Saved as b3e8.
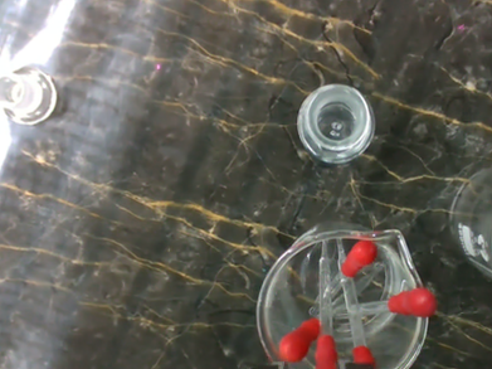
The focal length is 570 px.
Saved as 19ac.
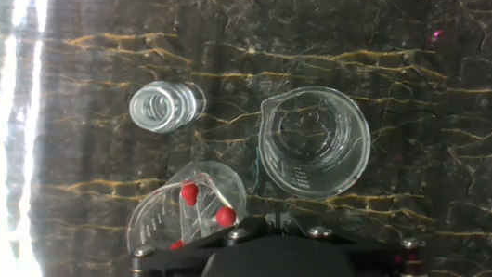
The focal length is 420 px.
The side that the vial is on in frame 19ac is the left.
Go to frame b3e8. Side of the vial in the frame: right.
